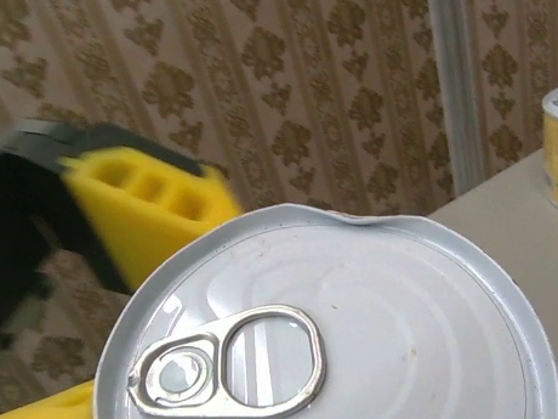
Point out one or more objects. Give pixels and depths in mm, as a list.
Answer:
- pale pull-tab lid [330,368]: 75 mm

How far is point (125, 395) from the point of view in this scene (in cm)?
8.0

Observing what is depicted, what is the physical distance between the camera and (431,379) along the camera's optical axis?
0.069m

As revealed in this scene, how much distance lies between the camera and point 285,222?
0.331 ft

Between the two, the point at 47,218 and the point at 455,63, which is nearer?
the point at 47,218

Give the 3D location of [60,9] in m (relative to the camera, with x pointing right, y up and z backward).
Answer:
(-0.243, 0.223, -0.548)

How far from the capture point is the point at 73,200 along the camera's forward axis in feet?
0.468

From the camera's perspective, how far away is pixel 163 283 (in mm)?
93

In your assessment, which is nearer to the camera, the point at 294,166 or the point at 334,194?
the point at 294,166

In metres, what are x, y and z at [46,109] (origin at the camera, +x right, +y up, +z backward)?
(-0.269, 0.116, -0.572)

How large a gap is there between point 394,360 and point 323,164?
27.25 inches

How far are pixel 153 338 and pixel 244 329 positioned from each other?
17 millimetres

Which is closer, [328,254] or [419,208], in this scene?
[328,254]

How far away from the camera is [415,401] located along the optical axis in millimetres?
68

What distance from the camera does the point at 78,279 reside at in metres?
0.644

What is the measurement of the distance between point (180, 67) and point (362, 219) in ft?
1.886

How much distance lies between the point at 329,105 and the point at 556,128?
48.6 centimetres

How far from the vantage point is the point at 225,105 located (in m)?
0.661
